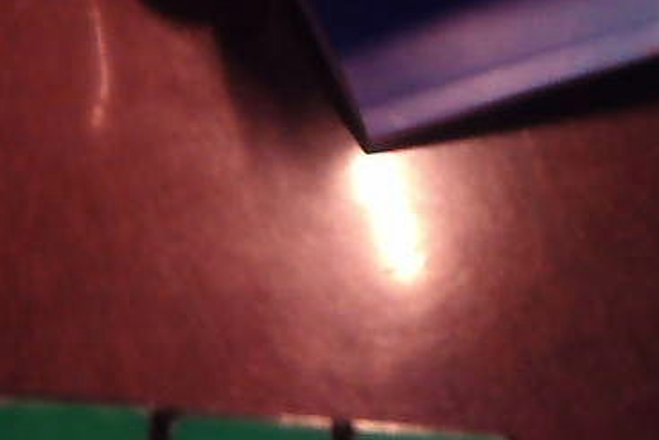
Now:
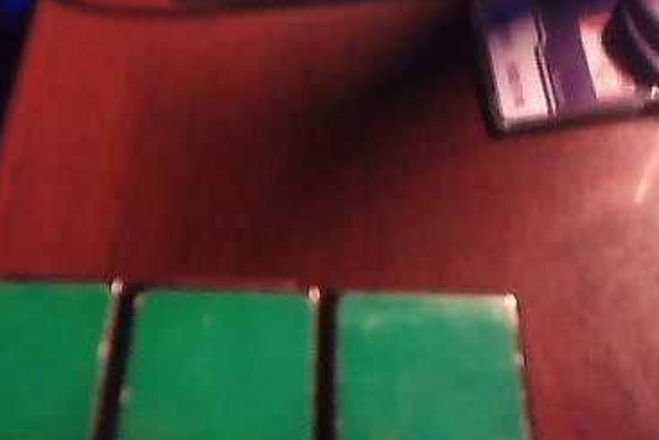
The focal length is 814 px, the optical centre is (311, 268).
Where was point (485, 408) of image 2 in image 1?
moved
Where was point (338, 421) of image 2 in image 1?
moved
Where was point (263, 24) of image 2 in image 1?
out of view
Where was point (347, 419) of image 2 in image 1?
moved
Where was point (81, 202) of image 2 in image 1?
out of view
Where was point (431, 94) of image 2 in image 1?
out of view
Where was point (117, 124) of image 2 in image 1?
out of view
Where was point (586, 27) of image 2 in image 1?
out of view
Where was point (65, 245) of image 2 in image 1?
out of view
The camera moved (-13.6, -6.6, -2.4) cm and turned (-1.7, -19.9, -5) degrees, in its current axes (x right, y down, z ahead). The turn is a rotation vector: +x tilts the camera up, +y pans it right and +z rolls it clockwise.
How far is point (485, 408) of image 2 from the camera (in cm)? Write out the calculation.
Same point in image 1: it moved, so can't triangulate
Depth ≈ 7.3 cm
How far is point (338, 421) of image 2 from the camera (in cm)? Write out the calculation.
Same point in image 1: it moved, so can't triangulate
Depth ≈ 7.2 cm
